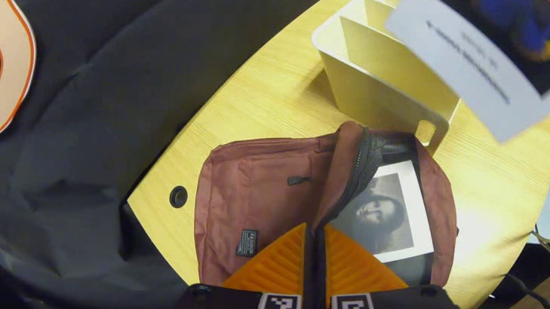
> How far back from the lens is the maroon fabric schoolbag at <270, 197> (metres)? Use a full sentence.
Measured from the camera, the maroon fabric schoolbag at <270, 197> is 0.364m away.
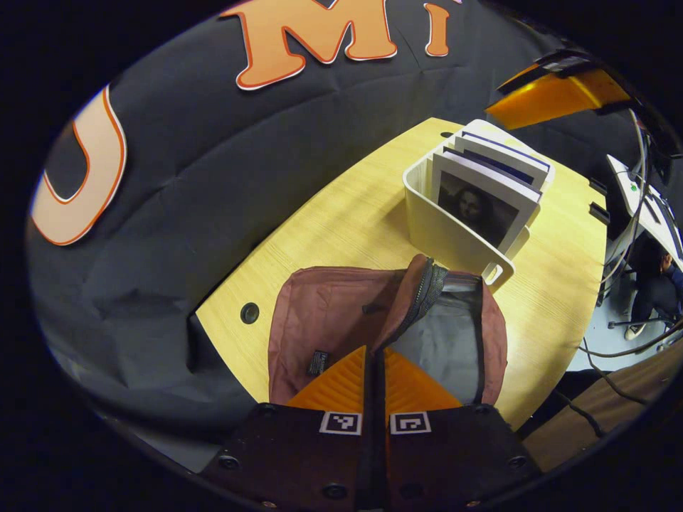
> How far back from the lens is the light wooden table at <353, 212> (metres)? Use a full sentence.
Measured from the camera, the light wooden table at <353, 212> is 0.519m away.
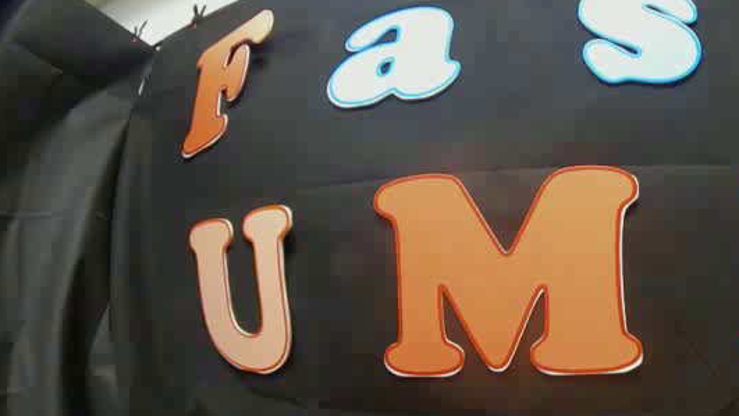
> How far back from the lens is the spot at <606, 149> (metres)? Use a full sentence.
Measured from the camera, the spot at <606, 149> is 0.508m away.
